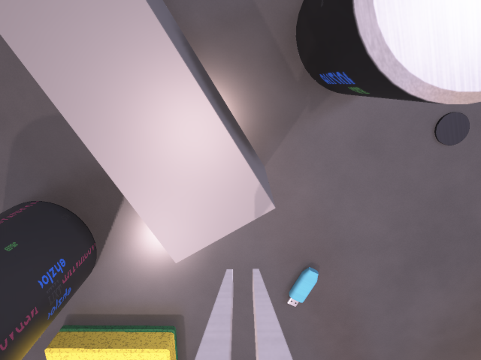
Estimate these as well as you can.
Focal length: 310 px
Robot, is the block at 143,113 under 10 cm from your finger tips? True or false?
true
is the gripper right of the plug at 303,286
True or false?
false
How far ahead of the fingertips is the coin at 452,128, measured along the gripper's pointing direction in centimeters? No need to be exact.
~10 cm
